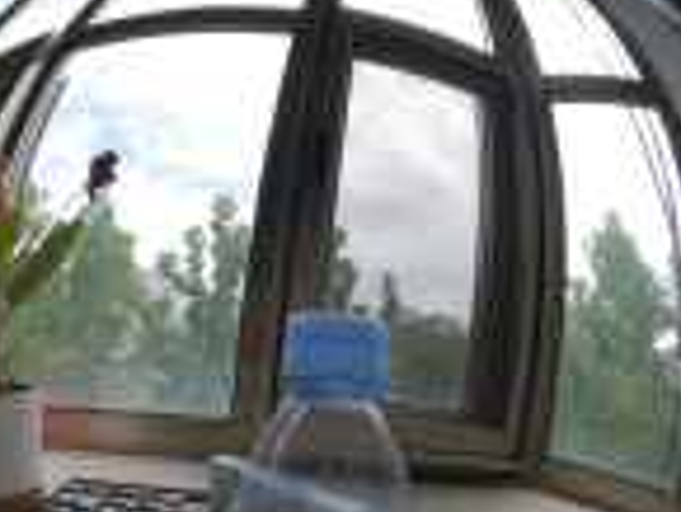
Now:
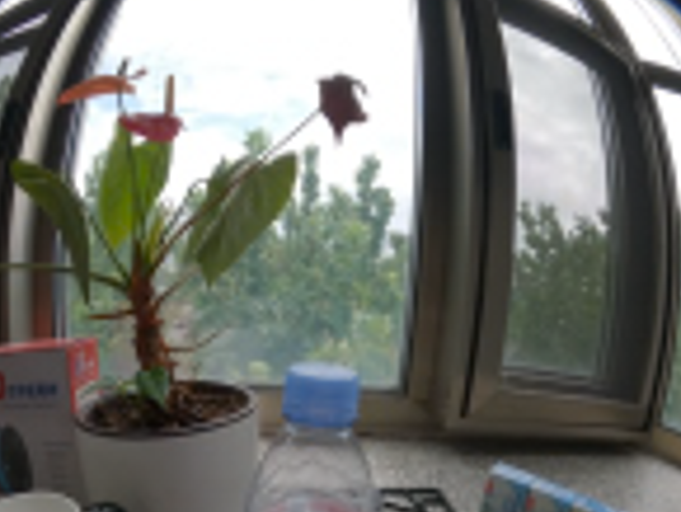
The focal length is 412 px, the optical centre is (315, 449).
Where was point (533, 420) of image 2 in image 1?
hidden
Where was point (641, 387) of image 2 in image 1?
[507, 413]
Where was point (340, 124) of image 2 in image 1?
[93, 188]
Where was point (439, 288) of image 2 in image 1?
[262, 322]
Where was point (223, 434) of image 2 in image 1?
out of view
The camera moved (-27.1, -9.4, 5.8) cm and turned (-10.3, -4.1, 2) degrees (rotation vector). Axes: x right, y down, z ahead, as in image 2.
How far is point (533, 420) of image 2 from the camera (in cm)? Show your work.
In image 1: hidden, so can't triangulate
Depth by eye: about 67.2 cm
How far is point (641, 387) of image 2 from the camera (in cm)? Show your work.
In image 1: (507, 413)
Lens distortion: too large to triangulate
Depth by eye: about 69.6 cm
